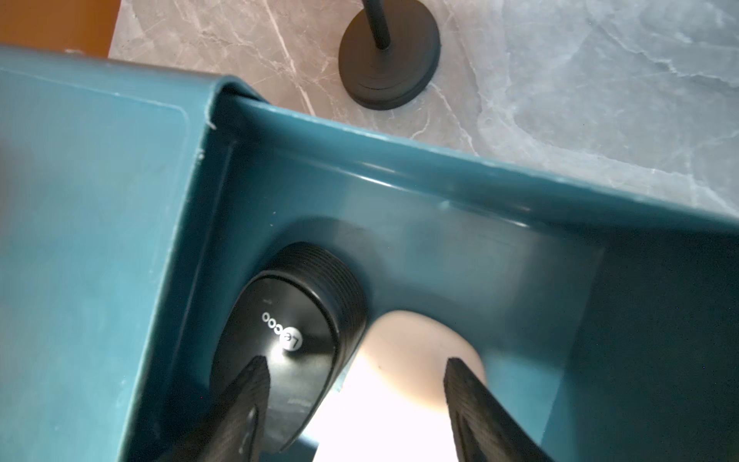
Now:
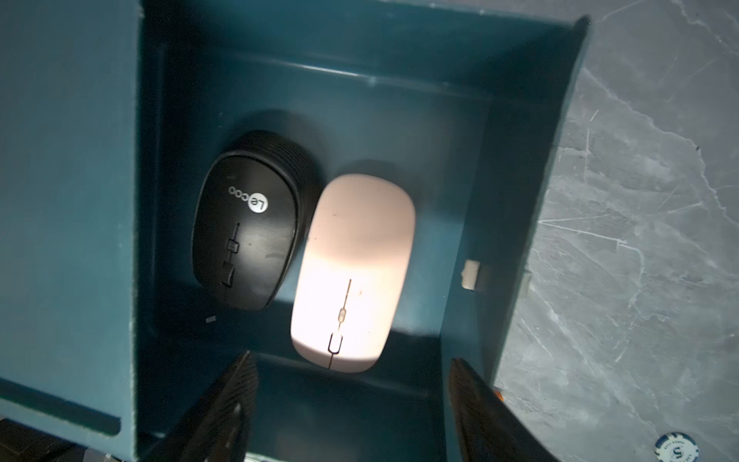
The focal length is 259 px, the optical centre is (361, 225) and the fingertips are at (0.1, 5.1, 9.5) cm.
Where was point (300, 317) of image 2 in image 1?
out of view
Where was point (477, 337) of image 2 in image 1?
out of view
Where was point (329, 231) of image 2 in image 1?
[370, 386]
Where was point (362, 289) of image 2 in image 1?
out of view
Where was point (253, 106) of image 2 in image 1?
[308, 209]
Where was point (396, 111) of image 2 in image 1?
[470, 242]
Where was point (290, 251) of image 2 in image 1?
[318, 401]
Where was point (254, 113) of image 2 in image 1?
[307, 217]
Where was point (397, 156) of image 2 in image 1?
[467, 296]
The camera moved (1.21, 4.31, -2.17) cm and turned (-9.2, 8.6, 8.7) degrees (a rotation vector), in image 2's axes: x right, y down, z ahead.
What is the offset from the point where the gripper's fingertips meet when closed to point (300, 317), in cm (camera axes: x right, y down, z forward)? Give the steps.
Same point in image 1: out of view, so can't triangulate
Estimated depth ≈ 14.7 cm
Right of the camera ≈ -3.5 cm
Down from the camera ≈ 4.9 cm
Offset = (right, down, depth) - fingertips = (-3.5, 4.9, 14.7) - (0.1, 5.1, 9.5) = (-3.6, -0.2, 5.2) cm
Between the fingers? no
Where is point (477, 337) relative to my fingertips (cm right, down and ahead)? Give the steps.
Same point in image 1: out of view, so can't triangulate
Estimated depth ≈ 11.7 cm
Right of the camera ≈ 5.2 cm
Down from the camera ≈ 4.7 cm
Offset = (right, down, depth) - fingertips = (5.2, 4.7, 11.7) - (0.1, 5.1, 9.5) = (5.1, -0.4, 2.2) cm
Between the fingers? no
